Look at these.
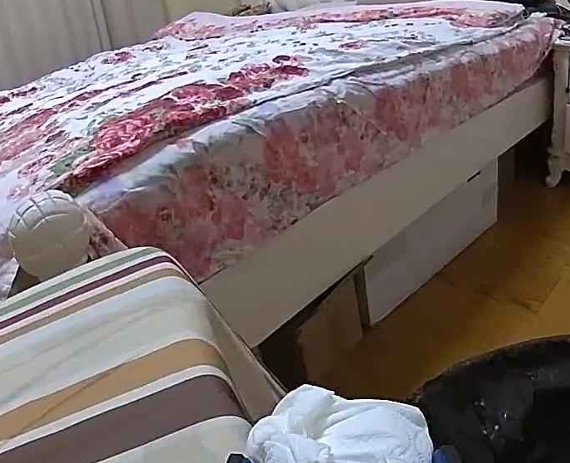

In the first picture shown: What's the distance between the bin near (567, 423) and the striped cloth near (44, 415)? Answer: 31.5 centimetres or so.
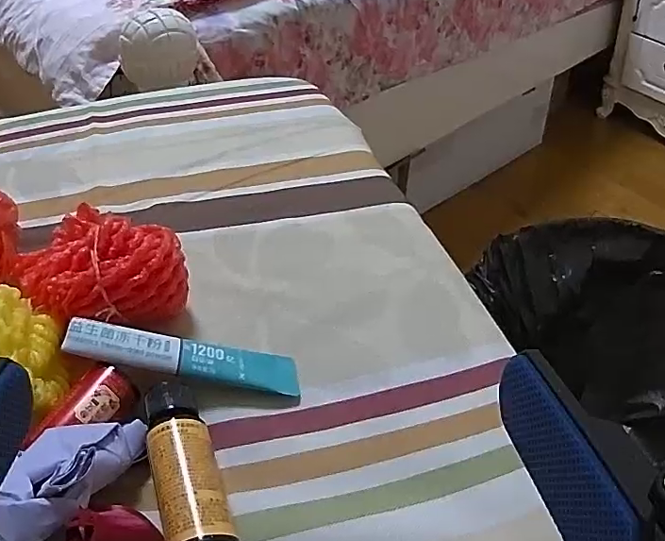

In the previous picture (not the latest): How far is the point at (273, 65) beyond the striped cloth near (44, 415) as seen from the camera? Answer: Depth difference is 70.2 centimetres.
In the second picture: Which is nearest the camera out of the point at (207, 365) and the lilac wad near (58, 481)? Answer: That would be the lilac wad near (58, 481).
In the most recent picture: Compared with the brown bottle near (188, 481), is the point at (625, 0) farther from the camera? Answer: yes
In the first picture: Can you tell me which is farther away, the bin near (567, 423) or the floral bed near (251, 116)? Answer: The farther one is the floral bed.
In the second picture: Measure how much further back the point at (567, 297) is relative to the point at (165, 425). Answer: The gap is 23.9 centimetres.
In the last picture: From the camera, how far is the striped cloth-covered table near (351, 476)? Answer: Maybe 20.6 centimetres.
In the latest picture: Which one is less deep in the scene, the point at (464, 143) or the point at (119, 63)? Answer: The point at (119, 63) is closer.
